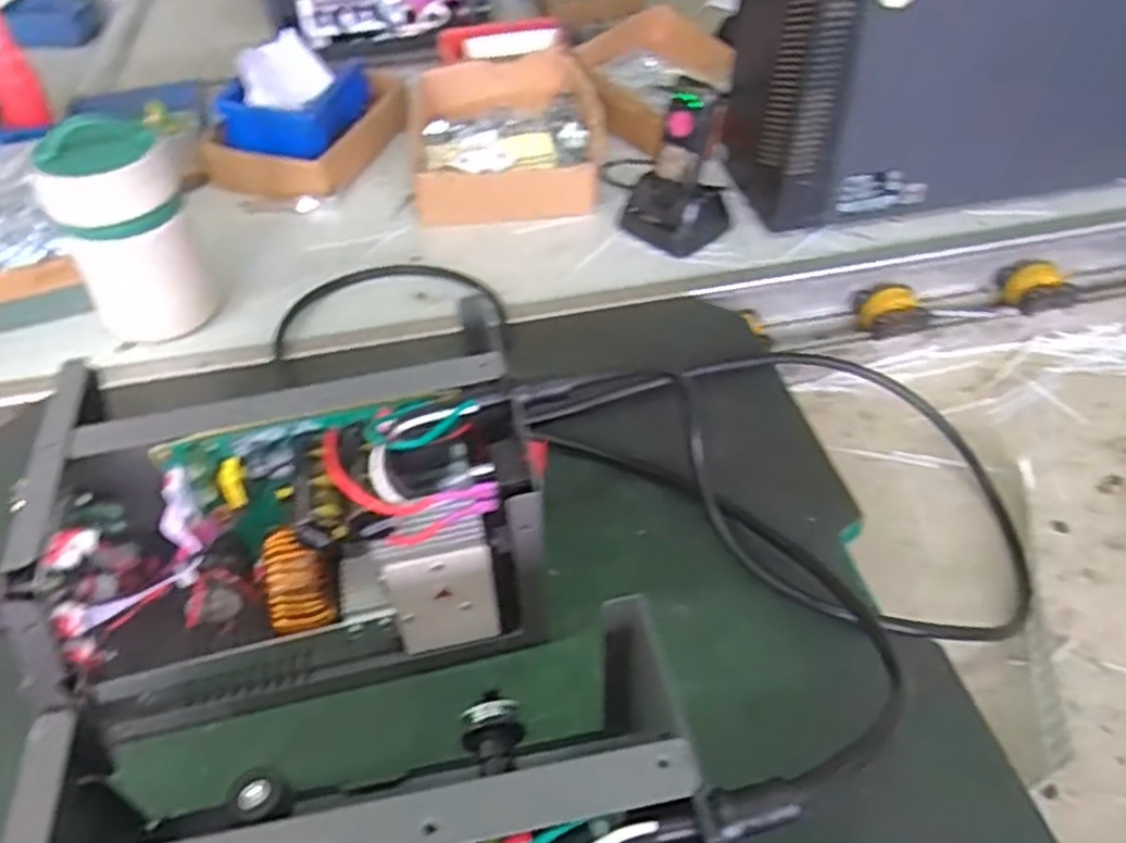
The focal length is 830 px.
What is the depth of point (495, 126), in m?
0.840
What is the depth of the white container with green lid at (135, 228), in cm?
65.1
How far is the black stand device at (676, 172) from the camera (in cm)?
74.0
